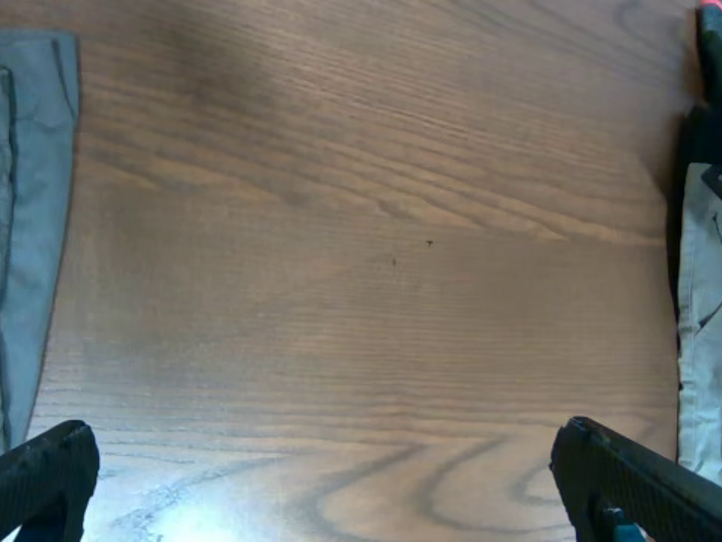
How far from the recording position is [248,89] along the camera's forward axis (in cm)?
35.4

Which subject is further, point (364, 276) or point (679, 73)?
point (679, 73)

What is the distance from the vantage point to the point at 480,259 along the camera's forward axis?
0.433 meters

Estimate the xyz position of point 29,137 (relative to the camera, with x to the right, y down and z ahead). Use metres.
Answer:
(-0.193, -0.077, 0.269)

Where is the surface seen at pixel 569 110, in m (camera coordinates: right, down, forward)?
(0.207, -0.160, 0.501)

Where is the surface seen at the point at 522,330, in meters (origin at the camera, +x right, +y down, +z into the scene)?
(0.143, 0.053, 0.447)

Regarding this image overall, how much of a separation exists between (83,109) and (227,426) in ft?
0.752

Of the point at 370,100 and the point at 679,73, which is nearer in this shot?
the point at 370,100

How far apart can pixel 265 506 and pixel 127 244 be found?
200 millimetres

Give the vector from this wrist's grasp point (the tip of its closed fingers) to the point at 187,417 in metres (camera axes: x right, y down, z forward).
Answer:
(-0.107, 0.063, 0.218)

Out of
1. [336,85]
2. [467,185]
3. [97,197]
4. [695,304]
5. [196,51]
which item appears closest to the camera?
[97,197]

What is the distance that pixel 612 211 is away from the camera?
0.515 m

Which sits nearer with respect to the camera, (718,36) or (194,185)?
(194,185)

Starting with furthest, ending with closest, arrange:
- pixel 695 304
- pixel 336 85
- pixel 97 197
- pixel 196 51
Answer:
pixel 695 304 > pixel 336 85 > pixel 196 51 > pixel 97 197

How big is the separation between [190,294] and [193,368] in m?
0.049

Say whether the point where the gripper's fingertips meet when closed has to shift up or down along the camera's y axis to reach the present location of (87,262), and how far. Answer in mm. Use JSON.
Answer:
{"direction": "up", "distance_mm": 39}

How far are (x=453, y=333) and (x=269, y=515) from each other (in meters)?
0.199

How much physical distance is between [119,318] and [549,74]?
0.451 m

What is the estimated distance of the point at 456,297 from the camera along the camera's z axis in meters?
0.418

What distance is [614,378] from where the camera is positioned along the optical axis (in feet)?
1.614

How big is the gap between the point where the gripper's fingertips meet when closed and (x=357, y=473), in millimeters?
292

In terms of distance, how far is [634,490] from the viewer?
7.6cm

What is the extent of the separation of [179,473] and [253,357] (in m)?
0.088

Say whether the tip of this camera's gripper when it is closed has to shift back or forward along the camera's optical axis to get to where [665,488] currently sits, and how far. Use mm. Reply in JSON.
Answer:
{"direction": "back", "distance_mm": 25}

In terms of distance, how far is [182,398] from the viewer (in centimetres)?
31.3

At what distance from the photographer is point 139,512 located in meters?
0.295

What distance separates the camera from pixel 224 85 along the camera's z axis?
0.346 metres
